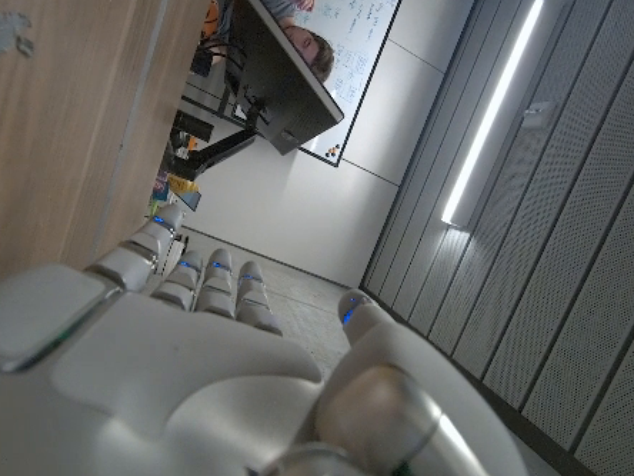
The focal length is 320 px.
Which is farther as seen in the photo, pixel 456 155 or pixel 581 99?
pixel 456 155

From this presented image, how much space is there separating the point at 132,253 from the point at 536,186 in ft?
6.444

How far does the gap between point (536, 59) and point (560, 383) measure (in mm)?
1551

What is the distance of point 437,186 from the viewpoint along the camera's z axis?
232.0 cm

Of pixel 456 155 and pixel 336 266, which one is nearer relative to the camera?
pixel 456 155

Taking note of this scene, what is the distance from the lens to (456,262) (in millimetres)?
1978

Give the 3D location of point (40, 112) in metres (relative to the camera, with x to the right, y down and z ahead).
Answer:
(-0.158, -0.066, 0.163)

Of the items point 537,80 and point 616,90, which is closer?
point 616,90

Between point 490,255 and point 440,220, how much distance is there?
448mm

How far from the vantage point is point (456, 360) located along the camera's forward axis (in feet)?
5.836

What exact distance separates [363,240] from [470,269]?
97.6 cm

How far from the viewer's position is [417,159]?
2620 millimetres

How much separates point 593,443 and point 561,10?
1944 mm

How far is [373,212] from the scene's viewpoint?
8.838 ft

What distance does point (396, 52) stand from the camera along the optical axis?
2.472 metres

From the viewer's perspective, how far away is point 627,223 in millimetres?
1338

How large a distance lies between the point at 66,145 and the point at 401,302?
226.1cm

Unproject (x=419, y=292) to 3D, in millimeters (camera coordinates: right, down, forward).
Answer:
(651, 329, 2169)

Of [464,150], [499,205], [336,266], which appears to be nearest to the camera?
[499,205]

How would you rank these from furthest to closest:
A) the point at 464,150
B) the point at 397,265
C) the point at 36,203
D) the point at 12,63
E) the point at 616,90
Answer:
the point at 397,265, the point at 464,150, the point at 616,90, the point at 36,203, the point at 12,63

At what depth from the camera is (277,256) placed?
8.308 ft

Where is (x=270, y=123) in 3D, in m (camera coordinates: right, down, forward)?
(-0.160, -0.351, 1.039)

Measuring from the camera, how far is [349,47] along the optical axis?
2.109m
